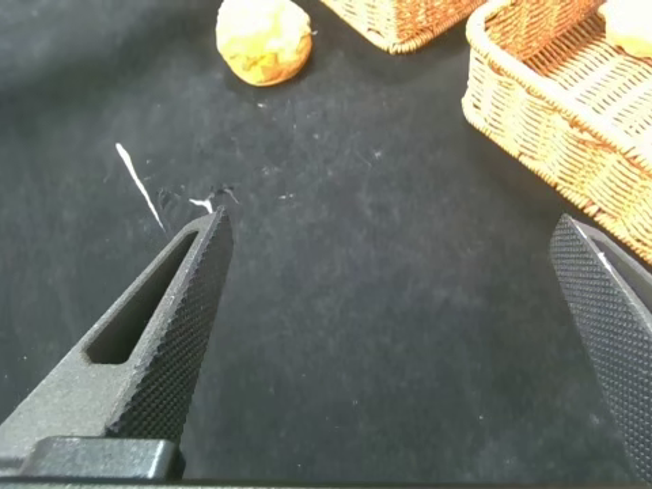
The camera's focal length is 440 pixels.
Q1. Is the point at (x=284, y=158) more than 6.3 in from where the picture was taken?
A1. yes

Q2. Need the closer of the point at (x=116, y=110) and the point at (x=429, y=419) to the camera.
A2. the point at (x=429, y=419)

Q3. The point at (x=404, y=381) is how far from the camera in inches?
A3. about 9.6 in

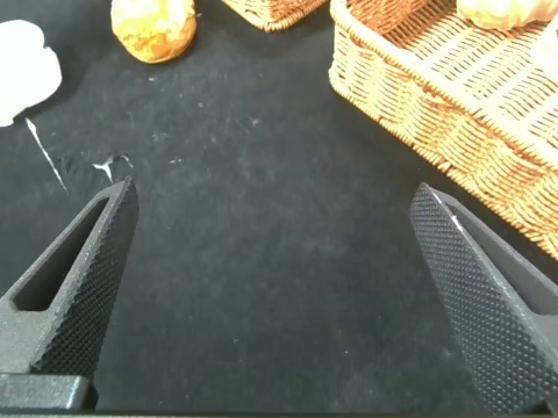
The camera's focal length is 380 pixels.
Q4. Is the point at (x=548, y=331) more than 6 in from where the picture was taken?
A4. no

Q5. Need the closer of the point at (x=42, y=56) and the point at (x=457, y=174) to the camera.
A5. the point at (x=457, y=174)

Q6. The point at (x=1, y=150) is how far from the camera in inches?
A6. about 13.0 in

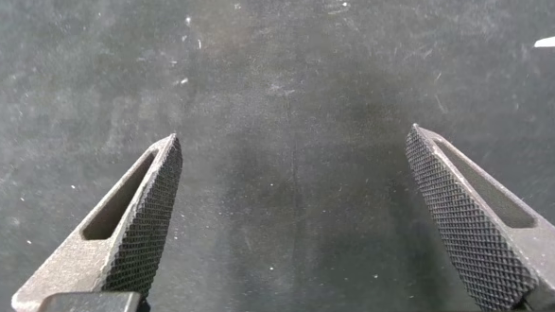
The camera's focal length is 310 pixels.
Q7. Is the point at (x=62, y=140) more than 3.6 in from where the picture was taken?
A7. yes

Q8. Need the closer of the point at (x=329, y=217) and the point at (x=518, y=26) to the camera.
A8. the point at (x=329, y=217)

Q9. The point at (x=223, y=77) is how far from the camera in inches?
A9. about 8.6 in

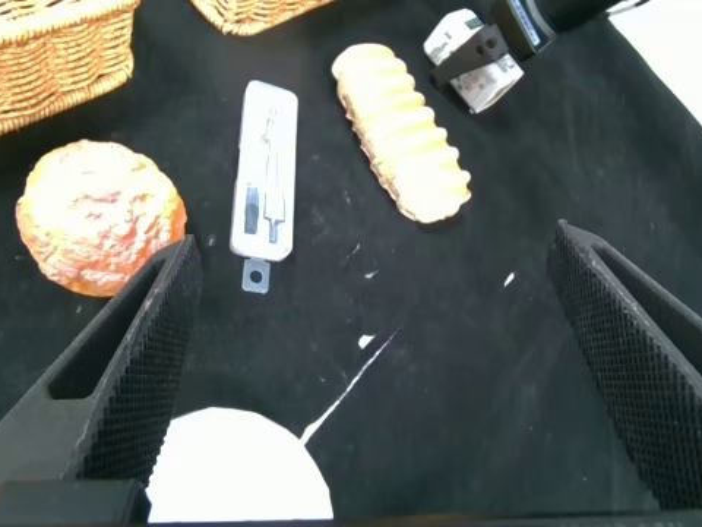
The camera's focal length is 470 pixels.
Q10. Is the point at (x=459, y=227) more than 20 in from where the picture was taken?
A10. no

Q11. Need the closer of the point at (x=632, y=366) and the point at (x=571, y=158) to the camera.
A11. the point at (x=632, y=366)

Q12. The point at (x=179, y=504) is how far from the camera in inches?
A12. about 7.2 in

